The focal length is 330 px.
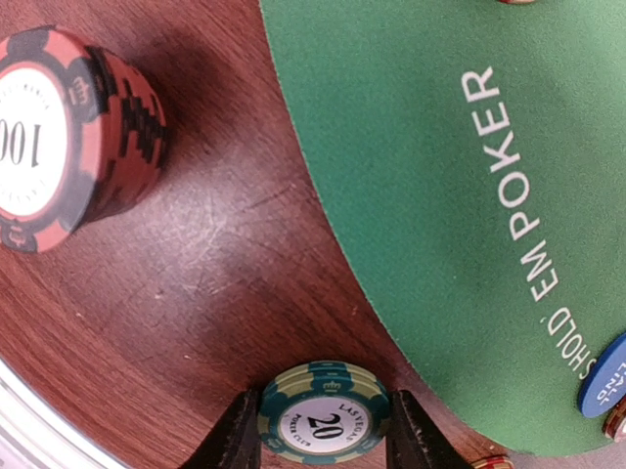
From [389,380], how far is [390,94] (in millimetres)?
81

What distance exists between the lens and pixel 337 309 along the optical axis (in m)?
0.086

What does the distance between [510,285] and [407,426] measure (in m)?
0.049

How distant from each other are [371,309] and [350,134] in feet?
0.149

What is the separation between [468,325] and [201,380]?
0.082m

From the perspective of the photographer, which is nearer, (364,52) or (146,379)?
(364,52)

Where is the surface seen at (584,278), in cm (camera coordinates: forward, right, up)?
(8.7, 9.1, -1.6)

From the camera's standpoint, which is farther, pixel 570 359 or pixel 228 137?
pixel 570 359

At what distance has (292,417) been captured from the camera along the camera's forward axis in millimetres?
83

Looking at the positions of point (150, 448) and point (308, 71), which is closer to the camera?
point (308, 71)

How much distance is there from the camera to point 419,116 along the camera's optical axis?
0.236 feet

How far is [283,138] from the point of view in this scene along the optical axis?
74 mm

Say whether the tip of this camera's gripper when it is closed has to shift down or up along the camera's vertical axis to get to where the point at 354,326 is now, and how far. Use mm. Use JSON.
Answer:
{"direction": "up", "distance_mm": 29}

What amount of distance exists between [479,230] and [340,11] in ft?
0.211

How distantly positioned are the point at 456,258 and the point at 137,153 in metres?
0.078

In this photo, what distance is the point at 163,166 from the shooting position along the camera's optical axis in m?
0.074

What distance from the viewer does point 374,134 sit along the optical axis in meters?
0.073

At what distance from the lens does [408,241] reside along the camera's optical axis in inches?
3.14

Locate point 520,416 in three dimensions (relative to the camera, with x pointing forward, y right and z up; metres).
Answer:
(0.101, 0.081, -0.074)

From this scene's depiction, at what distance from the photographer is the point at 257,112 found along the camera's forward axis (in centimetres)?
7.2

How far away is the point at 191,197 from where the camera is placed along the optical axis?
0.077 meters

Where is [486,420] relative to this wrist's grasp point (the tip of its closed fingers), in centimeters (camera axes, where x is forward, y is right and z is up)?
(0.8, 6.2, -1.6)

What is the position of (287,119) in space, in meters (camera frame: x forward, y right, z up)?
(0.073, -0.007, 0.026)

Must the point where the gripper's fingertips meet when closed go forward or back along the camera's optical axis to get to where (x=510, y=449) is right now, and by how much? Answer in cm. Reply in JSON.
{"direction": "forward", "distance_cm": 1.8}

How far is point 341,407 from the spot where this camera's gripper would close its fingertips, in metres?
0.012
